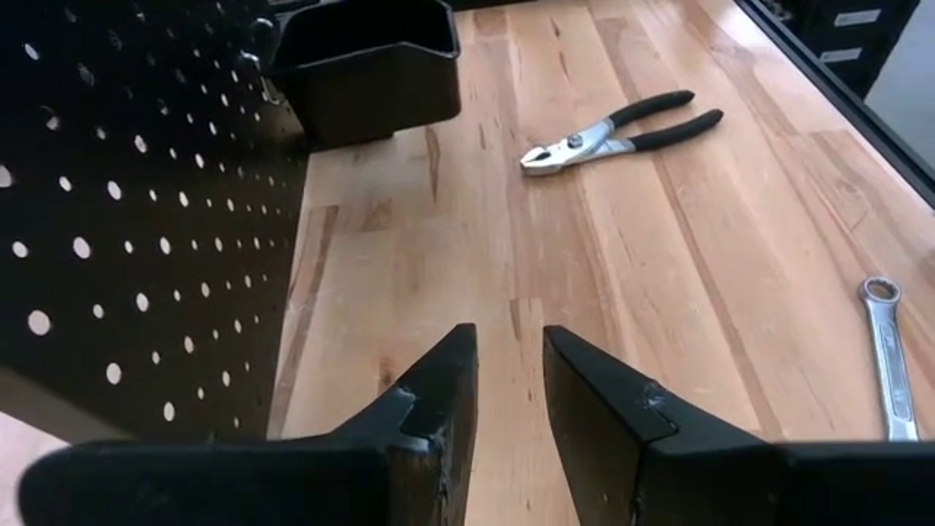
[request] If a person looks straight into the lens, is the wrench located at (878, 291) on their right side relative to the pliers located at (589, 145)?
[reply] no
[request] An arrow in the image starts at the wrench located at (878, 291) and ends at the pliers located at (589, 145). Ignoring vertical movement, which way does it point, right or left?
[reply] left
